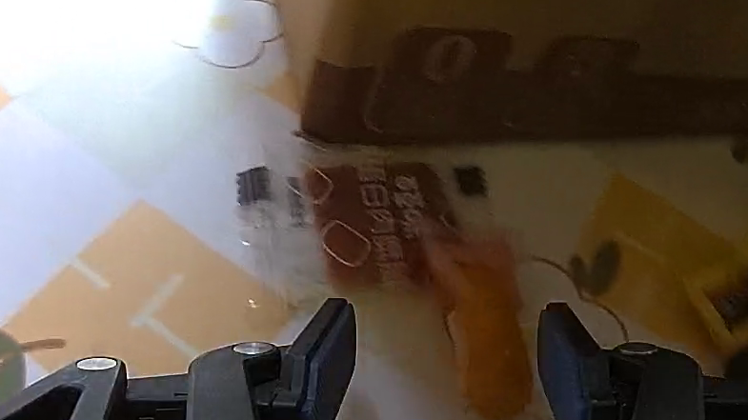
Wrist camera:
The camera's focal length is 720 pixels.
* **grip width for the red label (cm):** 3.8
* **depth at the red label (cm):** 18.8
